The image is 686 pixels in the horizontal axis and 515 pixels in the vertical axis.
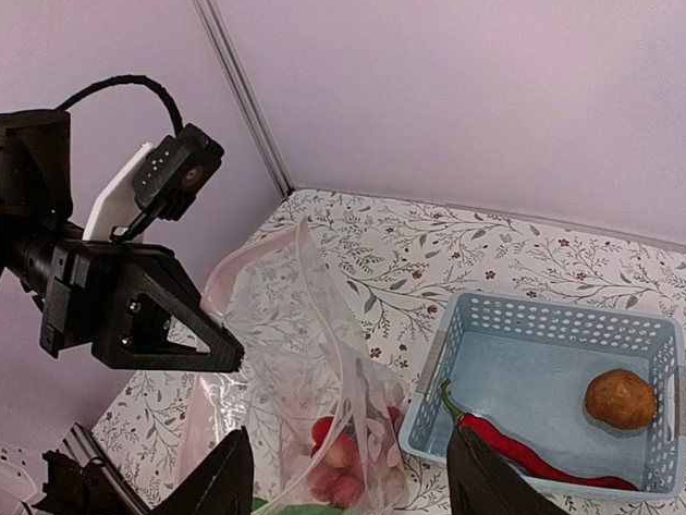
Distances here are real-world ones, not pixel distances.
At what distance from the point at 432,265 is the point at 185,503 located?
565 mm

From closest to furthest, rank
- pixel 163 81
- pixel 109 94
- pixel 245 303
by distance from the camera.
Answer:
pixel 245 303
pixel 109 94
pixel 163 81

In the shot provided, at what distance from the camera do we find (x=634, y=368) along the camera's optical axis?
356mm

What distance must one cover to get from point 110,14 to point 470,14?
59.6 centimetres

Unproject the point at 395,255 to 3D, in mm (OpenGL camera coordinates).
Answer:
(90, 4, -633)

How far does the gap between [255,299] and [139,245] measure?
0.273 ft

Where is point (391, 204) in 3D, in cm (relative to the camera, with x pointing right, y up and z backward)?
(9.7, 10.7, -73.7)

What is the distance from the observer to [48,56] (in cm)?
40.0

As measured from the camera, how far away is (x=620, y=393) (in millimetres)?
307

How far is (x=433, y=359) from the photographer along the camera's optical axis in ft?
1.263

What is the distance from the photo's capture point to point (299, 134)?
77.8 cm

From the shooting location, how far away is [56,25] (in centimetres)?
39.1

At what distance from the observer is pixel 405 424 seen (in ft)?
1.119

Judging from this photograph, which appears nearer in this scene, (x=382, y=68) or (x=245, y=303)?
(x=245, y=303)

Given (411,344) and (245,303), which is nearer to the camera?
(245,303)

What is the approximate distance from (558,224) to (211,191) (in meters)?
0.685

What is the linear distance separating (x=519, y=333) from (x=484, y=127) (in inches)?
13.03

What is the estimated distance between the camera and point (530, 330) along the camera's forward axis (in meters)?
0.429

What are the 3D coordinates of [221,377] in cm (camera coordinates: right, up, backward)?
(-6.9, -6.8, -19.5)

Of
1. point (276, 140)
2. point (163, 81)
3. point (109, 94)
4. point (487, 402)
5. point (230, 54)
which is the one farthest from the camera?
point (276, 140)

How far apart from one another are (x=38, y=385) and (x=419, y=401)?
0.643 m

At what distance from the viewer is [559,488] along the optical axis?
26.6cm

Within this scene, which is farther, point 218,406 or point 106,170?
point 106,170
